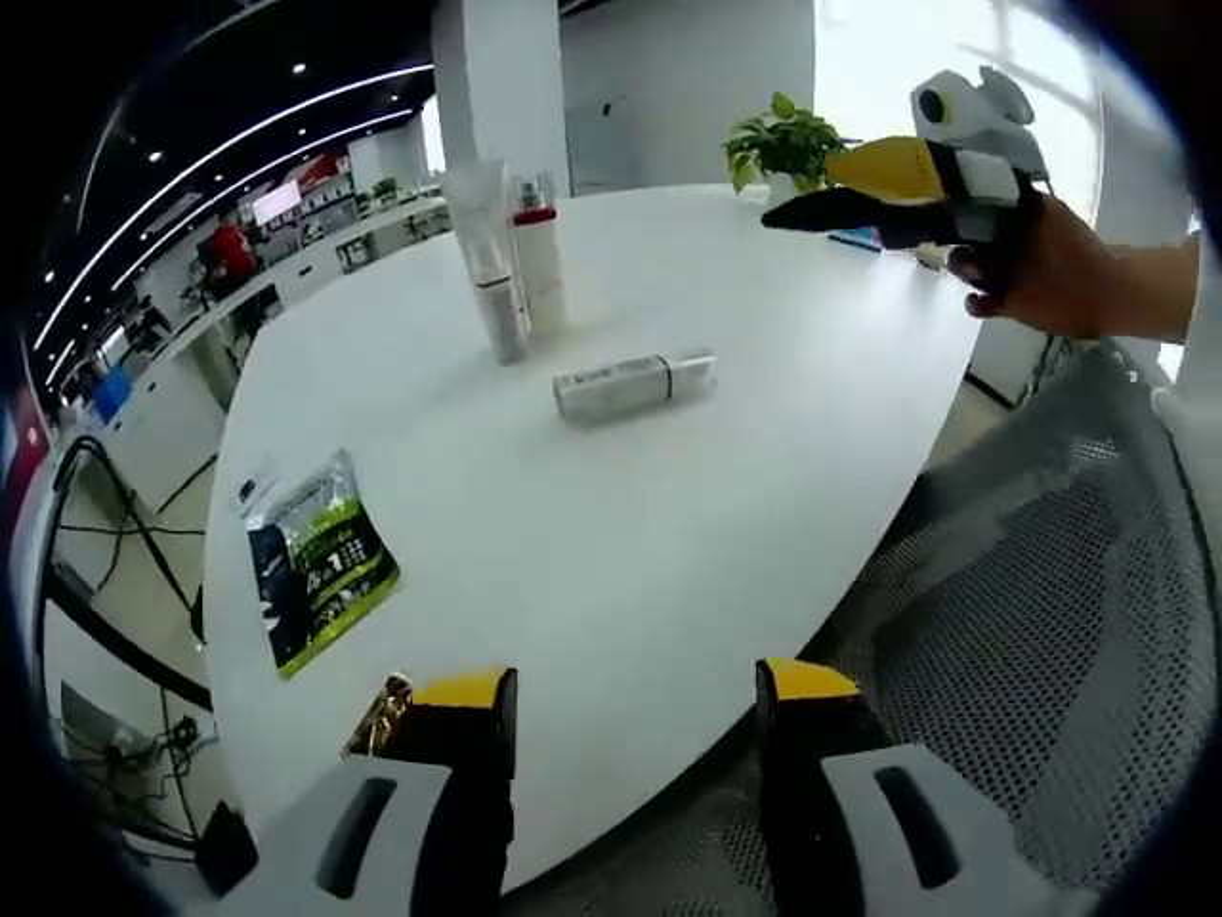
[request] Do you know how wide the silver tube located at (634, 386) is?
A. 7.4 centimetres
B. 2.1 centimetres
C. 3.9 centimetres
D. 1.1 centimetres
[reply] C
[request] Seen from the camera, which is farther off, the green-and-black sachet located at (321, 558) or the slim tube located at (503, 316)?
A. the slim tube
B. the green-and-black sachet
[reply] A
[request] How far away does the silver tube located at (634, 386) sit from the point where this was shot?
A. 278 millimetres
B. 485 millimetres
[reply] A
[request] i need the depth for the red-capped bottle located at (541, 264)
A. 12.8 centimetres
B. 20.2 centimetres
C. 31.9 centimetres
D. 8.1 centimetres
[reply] C
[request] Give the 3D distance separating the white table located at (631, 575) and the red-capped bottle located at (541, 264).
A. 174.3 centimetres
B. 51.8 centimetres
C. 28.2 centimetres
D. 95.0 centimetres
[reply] C
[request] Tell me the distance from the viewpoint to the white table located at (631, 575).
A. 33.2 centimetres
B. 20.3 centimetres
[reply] B
